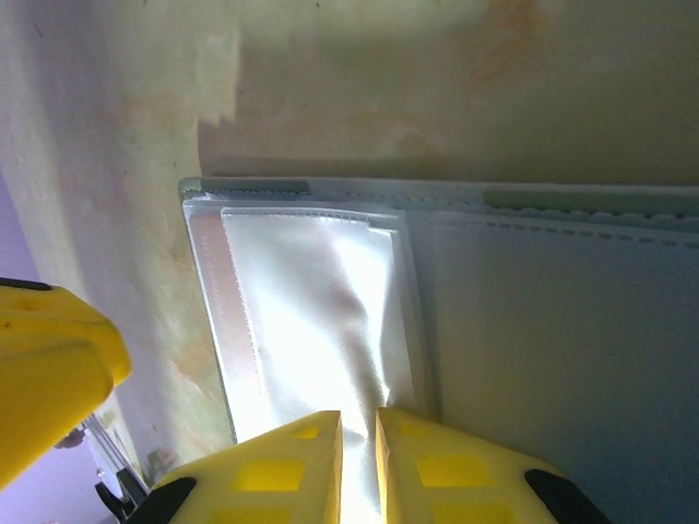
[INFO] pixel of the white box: not in the image
[INFO] holder in view: yes
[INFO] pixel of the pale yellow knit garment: no pale yellow knit garment in this image
